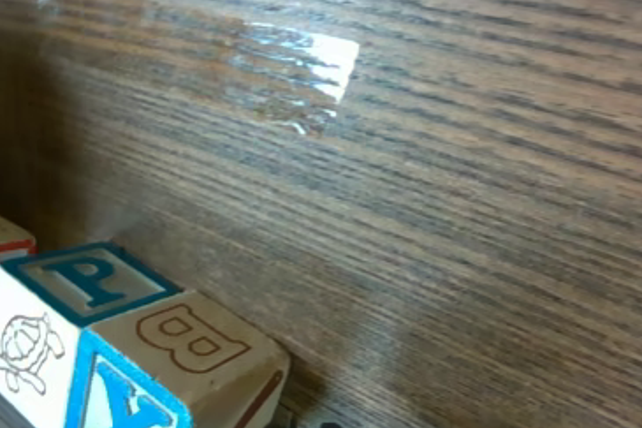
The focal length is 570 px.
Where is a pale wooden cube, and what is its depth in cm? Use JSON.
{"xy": [182, 372], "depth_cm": 10.1}
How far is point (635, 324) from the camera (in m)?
0.083
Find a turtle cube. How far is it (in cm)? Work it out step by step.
Location: (69, 287)
Opposite edges: (0, 394), (113, 245)
Apparent size = √((113 - 0)² + (394 - 245)²) = 187 px
Physical size ≈ 4.0 cm
Distance from the camera = focal length × physical size / apparent size = 570 × 4.0 / 187 = 12.2 cm
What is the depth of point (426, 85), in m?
0.093
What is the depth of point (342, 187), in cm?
10.5
